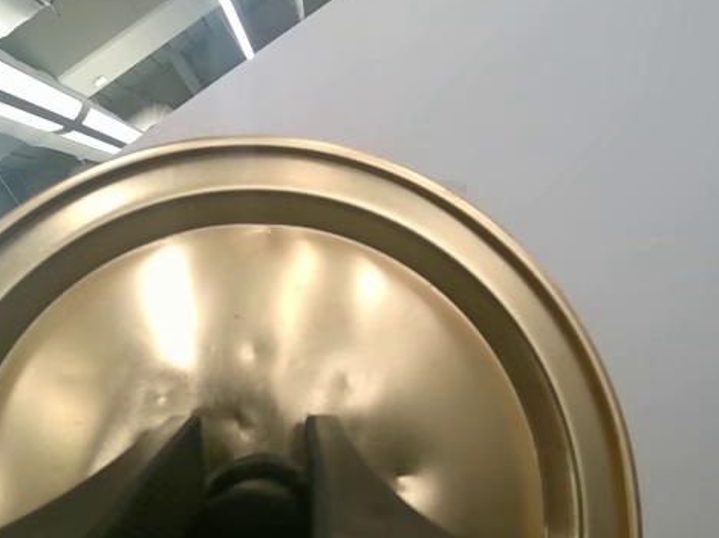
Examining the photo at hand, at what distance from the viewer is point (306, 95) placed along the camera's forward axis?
0.507 meters

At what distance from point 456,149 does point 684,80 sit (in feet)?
0.576

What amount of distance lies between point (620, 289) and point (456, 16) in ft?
0.876

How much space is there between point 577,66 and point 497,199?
13.3cm

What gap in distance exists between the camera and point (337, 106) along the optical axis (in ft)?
1.636

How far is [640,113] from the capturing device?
46.0 centimetres

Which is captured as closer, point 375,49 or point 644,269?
point 644,269

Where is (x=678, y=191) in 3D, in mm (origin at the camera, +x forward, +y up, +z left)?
(433, 54, -223)

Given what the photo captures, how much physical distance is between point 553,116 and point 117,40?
2490 mm

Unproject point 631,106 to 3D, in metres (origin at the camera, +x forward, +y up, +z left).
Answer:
(0.464, 0.122, -0.203)

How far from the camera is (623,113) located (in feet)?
1.517

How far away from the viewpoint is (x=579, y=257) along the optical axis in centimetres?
42.5

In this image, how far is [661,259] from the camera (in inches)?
16.43

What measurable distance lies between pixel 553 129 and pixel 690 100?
0.328 ft

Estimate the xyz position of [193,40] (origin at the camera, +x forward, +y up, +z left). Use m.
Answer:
(2.926, 1.130, 0.822)

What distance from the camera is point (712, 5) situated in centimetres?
48.7

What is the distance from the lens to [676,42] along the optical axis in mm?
479

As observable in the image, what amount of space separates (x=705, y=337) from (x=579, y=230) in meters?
0.106

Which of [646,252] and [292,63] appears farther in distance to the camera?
[292,63]

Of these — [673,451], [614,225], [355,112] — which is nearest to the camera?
[673,451]

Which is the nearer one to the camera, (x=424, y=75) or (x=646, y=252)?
(x=646, y=252)

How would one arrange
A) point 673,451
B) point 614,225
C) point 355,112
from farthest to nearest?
1. point 355,112
2. point 614,225
3. point 673,451

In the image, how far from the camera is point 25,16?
2.053 metres
